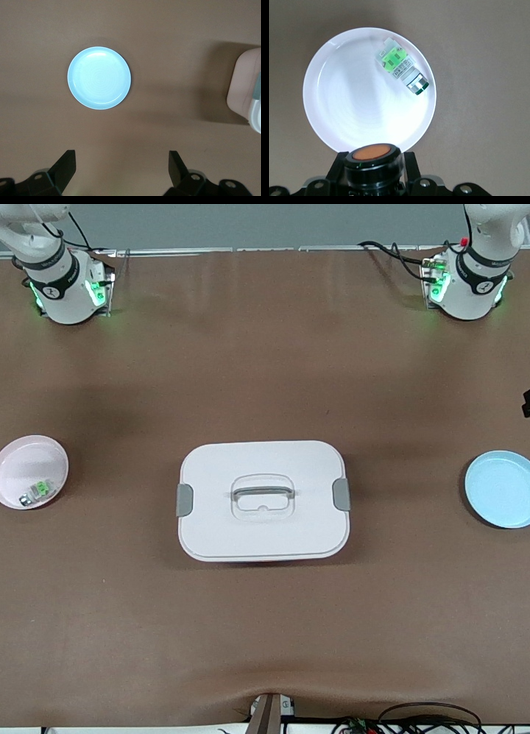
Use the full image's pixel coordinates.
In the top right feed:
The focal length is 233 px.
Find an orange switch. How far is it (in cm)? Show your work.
Location: (371, 155)
Endpoints: (346, 176), (403, 165)
Size in pixels = √((403 - 346)² + (176 - 165)²) = 58 px
Real size ≈ 3.3 cm
Depth = focal length · real size / size in pixels = 233 · 3.3 / 58 = 13.3 cm
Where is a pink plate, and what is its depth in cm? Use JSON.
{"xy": [347, 96], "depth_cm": 33.5}
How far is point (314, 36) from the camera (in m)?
0.333
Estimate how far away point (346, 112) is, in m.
0.337
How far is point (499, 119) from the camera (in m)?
0.329
